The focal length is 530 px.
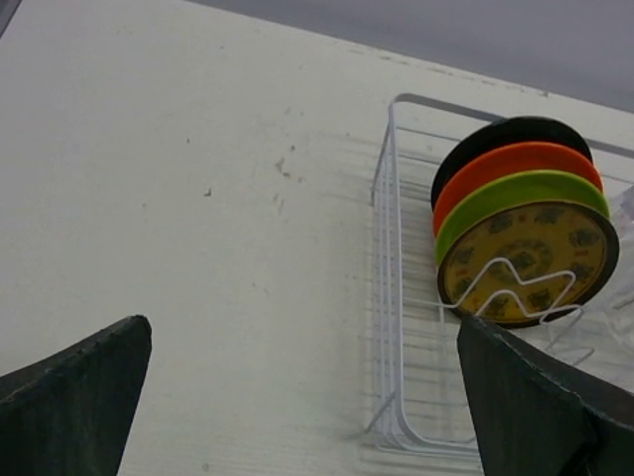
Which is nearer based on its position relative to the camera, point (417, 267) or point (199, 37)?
point (417, 267)

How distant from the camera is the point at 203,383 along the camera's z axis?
405 mm

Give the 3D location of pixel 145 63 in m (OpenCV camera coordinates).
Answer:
(-0.183, -0.186, 0.576)

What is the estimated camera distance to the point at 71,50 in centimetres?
56.0

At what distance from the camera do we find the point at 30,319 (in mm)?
401

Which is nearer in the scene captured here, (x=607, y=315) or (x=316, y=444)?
(x=316, y=444)

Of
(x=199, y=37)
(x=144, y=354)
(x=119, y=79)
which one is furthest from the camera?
(x=199, y=37)

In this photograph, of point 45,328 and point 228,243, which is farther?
point 228,243

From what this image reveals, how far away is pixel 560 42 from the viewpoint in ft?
2.308

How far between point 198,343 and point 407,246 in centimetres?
22.5

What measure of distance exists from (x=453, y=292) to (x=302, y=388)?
0.522ft

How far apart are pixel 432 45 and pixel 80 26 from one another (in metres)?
0.432

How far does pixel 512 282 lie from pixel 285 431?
23.3cm

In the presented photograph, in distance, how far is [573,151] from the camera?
1.426ft

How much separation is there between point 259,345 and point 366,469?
13.0 centimetres

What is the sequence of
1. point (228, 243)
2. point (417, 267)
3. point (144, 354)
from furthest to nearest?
point (417, 267) > point (228, 243) > point (144, 354)

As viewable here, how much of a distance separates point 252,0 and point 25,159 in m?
0.349

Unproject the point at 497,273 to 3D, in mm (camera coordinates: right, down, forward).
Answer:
(156, 31, 452)

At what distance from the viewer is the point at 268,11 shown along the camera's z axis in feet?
2.246

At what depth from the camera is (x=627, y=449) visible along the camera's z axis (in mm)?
71

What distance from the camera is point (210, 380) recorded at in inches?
16.05

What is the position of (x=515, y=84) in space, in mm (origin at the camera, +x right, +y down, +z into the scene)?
(271, -208, 723)

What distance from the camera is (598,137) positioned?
705 millimetres
